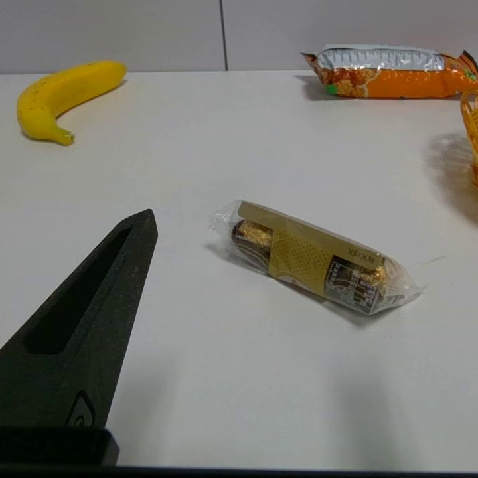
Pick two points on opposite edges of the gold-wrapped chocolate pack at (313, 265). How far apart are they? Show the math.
True size ~ 3.9 cm
Edges: (304, 290), (328, 230)
Size in pixels = sqrt((328 - 304)**2 + (290 - 230)**2) = 65 px
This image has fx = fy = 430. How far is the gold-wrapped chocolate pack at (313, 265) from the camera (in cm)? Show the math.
Depth = focal length * true size / size in pixels = 430 * 3.9 / 65 = 25.8 cm
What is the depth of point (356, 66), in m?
0.486
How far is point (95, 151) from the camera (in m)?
0.428
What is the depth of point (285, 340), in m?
0.241
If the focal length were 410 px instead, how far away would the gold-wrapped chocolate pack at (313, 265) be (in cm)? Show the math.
Depth = focal length * true size / size in pixels = 410 * 3.9 / 65 = 24.6 cm
